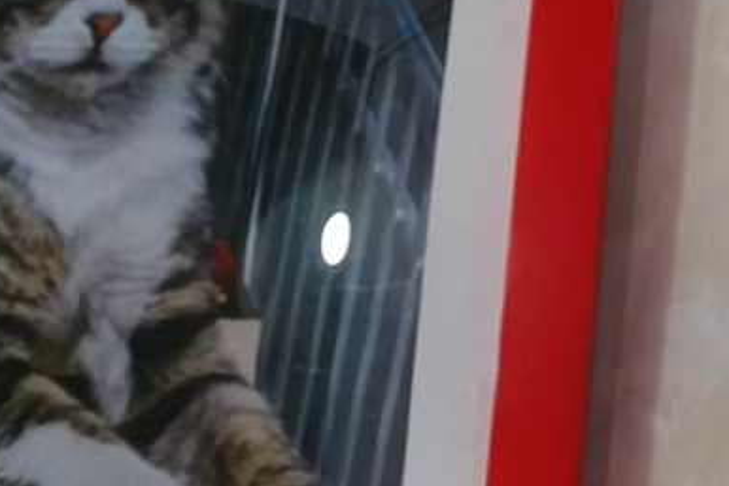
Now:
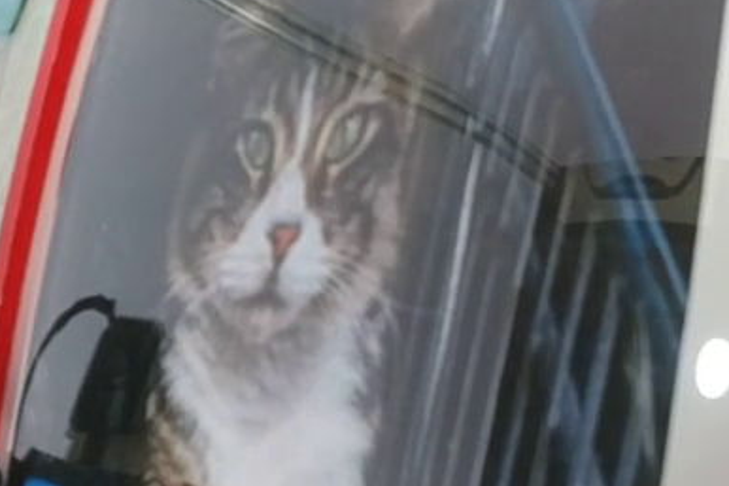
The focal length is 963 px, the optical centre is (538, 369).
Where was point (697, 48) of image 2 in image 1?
out of view
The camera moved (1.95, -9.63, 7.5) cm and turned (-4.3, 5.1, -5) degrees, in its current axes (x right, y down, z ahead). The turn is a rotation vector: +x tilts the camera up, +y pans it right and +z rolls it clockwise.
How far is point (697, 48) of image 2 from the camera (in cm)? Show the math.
Match in image 1: out of view, so can't triangulate
Estimated depth ≈ 12.9 cm
